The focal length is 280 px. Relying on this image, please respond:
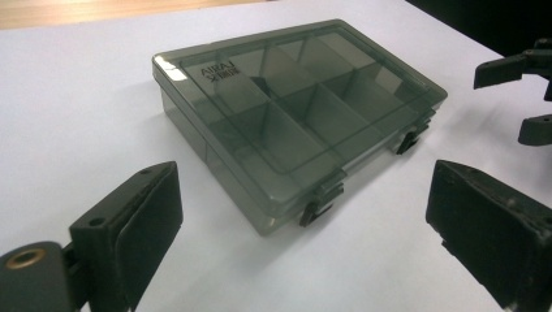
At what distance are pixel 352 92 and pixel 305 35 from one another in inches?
2.84

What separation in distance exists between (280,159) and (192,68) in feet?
0.287

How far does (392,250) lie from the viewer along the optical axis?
0.602 ft

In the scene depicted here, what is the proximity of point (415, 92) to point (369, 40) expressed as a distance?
0.077 metres

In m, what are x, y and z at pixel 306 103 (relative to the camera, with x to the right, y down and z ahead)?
(0.023, -0.041, 0.217)

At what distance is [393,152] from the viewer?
24.4cm

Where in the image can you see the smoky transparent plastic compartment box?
(296, 128)

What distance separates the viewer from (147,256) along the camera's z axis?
7.4 centimetres

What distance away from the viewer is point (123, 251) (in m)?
0.063

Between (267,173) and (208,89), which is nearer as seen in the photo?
(267,173)

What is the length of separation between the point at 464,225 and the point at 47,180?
203 millimetres

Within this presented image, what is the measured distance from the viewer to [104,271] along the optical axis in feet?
0.198

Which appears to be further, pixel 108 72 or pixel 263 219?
pixel 108 72

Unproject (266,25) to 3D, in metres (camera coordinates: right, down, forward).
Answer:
(-0.012, -0.157, 0.338)

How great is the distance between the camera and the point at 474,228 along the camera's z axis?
2.97 inches

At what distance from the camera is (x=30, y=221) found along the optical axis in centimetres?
14.6

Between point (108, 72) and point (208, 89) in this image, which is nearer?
point (208, 89)

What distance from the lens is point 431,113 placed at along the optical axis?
21.9 centimetres
